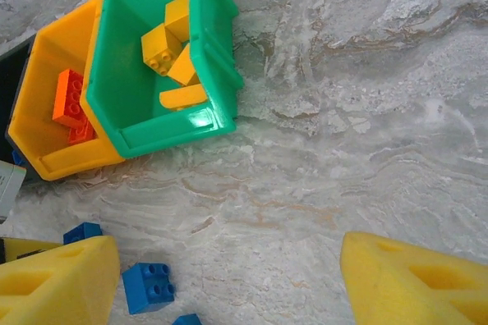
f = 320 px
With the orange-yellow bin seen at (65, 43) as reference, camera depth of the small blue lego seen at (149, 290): closer.
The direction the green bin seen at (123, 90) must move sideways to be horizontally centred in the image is right.
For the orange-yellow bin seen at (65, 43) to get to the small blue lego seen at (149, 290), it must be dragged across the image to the right.
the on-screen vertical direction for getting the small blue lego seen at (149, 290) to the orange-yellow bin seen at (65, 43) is up
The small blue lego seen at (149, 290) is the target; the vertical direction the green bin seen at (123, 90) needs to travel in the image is down.
